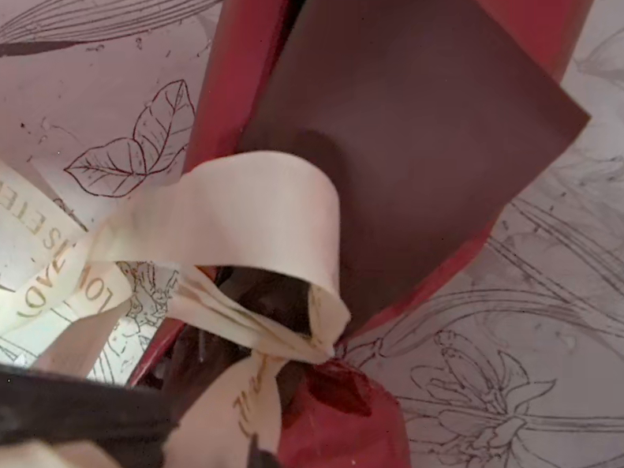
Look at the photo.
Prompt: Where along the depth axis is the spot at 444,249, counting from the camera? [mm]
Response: About 140 mm.

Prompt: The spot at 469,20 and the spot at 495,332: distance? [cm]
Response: About 10.3 cm.

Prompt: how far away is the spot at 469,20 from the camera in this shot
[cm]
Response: About 12.9 cm.

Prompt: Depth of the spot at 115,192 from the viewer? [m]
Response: About 0.218 m.

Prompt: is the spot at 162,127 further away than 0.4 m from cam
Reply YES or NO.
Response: NO.

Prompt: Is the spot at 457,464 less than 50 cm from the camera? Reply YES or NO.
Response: YES.

